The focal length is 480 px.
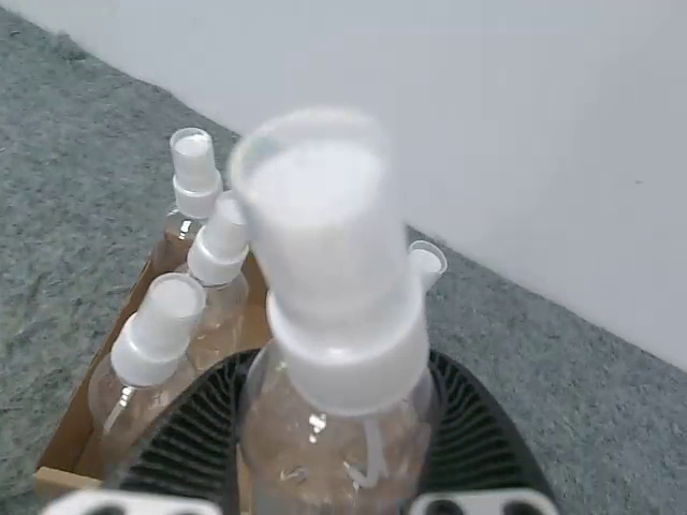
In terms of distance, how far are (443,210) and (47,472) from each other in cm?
34.2

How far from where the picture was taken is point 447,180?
418 millimetres

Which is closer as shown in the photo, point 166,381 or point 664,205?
point 166,381

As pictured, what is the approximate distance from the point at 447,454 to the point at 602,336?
1.264 feet

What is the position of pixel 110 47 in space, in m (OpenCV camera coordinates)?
(-0.227, -0.196, 0.452)

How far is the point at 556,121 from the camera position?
1.173ft

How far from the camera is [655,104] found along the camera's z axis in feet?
1.078

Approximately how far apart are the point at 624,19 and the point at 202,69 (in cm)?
33.2

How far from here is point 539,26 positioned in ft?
1.068

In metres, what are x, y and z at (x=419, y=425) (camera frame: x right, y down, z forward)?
(0.013, 0.033, 0.096)

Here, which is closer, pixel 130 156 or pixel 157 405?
pixel 157 405

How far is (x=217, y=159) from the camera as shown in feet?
1.341

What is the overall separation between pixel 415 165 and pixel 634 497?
0.293 meters

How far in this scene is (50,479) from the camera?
19.7 cm

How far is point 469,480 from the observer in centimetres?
8.3

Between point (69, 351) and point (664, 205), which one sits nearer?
point (69, 351)

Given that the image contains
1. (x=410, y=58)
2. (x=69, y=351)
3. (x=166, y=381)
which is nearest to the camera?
(x=166, y=381)

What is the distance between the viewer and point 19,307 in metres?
0.276

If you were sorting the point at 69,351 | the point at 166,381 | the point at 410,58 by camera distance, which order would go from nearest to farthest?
1. the point at 166,381
2. the point at 69,351
3. the point at 410,58

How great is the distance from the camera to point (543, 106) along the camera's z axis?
1.162 ft

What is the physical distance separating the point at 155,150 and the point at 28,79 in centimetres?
12.4

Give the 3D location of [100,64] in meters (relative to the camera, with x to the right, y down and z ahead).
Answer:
(-0.229, -0.175, 0.438)

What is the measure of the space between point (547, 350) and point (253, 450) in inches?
13.29
